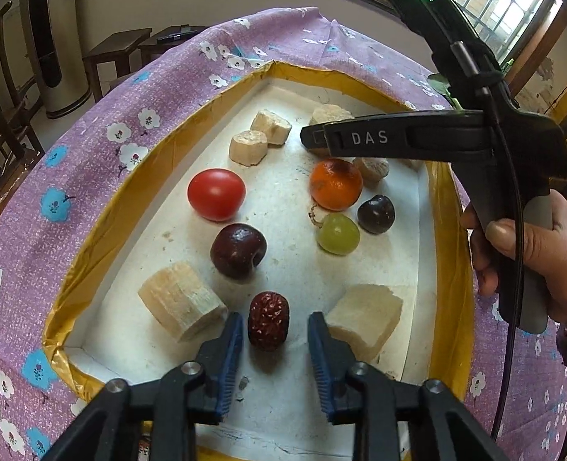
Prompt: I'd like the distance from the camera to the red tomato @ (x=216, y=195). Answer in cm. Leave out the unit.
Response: 13.1

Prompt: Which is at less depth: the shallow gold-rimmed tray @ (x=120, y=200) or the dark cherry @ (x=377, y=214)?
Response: shallow gold-rimmed tray

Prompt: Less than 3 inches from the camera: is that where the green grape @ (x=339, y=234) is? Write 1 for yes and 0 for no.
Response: 0

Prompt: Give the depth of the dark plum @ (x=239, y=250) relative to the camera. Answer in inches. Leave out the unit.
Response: 4.7

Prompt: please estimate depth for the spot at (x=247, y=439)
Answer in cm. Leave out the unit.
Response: 8.9

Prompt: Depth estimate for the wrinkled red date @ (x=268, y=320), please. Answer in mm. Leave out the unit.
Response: 113

